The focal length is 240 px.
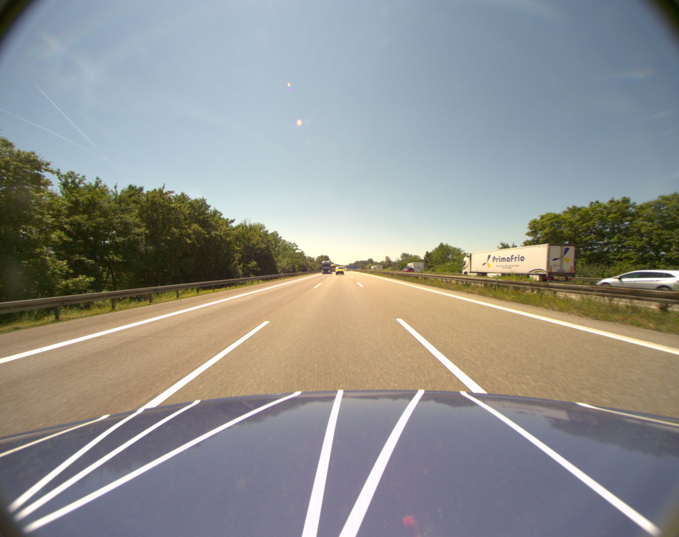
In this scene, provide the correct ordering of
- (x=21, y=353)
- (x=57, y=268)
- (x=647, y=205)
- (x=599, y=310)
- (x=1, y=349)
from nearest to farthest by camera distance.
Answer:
(x=21, y=353)
(x=1, y=349)
(x=599, y=310)
(x=57, y=268)
(x=647, y=205)

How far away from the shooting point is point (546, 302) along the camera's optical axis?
9019 mm

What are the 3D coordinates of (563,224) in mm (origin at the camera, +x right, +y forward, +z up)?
(31395, 33575, 6524)

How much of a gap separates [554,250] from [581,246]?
1806 millimetres

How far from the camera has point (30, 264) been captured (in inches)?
452

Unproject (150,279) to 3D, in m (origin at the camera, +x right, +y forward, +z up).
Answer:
(-18.17, 22.77, -0.75)

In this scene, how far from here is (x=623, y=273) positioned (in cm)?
2432

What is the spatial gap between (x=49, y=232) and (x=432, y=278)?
84.0 feet

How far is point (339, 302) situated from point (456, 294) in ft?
23.9

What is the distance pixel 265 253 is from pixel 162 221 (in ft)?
57.5

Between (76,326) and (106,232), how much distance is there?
35.3 ft

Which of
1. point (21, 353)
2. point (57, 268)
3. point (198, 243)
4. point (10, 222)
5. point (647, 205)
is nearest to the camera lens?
point (21, 353)

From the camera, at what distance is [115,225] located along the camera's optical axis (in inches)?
630

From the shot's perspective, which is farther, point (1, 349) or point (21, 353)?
point (1, 349)

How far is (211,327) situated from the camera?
7.03 metres

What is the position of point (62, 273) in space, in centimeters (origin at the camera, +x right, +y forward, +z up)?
(-1410, 1210, -11)

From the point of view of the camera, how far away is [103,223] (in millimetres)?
14887

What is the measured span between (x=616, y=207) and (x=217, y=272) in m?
46.6

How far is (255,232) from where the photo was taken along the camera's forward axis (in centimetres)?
4174

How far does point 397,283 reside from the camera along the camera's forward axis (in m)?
24.0

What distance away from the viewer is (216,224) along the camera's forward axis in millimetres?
26825

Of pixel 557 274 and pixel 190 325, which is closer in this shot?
pixel 190 325

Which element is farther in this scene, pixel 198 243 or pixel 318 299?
pixel 198 243
